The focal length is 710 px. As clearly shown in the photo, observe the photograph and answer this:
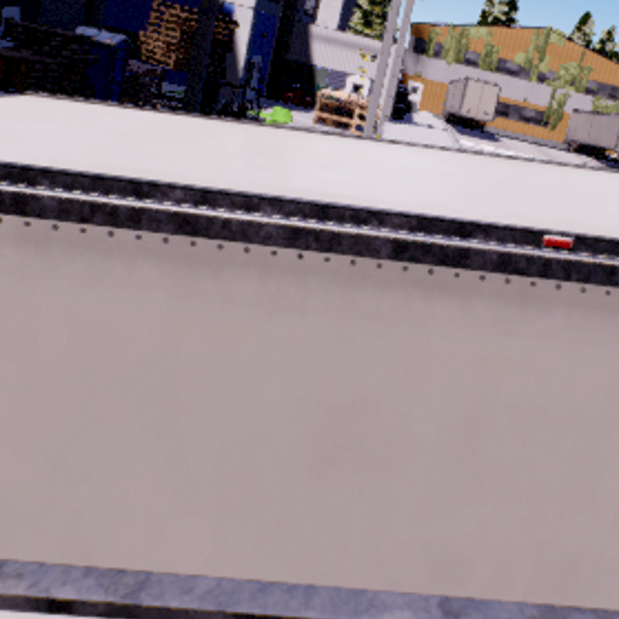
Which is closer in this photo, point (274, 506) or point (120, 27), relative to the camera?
point (274, 506)

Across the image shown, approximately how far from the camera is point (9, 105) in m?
5.25

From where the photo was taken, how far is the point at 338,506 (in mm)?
3733

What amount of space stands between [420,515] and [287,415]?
834mm

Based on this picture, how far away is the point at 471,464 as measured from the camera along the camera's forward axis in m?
3.57

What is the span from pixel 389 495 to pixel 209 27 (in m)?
11.5

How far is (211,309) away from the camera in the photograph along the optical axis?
3456mm

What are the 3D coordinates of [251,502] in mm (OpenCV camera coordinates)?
(-234, 893, 3778)

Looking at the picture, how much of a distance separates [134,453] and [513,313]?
75.3 inches

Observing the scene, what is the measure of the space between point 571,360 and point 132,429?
2100 mm

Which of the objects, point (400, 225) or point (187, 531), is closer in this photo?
point (400, 225)

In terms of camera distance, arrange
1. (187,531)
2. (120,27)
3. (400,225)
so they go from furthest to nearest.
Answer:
(120,27) → (187,531) → (400,225)

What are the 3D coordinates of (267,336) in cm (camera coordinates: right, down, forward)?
(-17, 10, 347)

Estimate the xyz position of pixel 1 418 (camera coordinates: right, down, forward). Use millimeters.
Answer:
(-1372, 451, 3773)

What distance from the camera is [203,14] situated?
13.0 m

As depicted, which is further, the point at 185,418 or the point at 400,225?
the point at 185,418

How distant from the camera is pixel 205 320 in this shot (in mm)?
3480

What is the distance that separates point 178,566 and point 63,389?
1051 mm

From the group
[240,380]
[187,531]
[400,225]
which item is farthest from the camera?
[187,531]

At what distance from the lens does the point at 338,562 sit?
151 inches

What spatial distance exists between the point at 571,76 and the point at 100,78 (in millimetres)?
48757

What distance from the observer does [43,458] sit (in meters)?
3.82

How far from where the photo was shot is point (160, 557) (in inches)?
155
